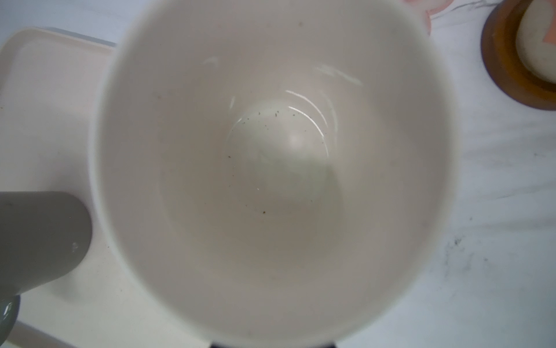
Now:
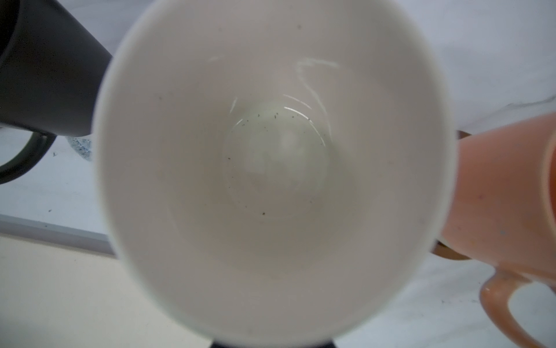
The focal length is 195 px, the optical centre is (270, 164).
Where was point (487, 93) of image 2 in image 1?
out of view
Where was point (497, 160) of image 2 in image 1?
out of view
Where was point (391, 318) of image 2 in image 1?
[475, 164]
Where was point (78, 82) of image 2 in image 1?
out of view
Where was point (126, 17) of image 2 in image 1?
out of view
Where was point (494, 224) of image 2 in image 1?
out of view
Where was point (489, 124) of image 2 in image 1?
out of view
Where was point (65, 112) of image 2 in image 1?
out of view
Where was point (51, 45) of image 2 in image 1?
out of view
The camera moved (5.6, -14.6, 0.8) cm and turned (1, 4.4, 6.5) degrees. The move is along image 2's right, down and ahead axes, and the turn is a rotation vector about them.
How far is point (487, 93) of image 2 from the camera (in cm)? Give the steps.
In image 1: out of view, so can't triangulate
Depth ≈ 19.7 cm
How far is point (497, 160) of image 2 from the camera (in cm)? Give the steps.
In image 1: out of view, so can't triangulate
Depth ≈ 10.9 cm
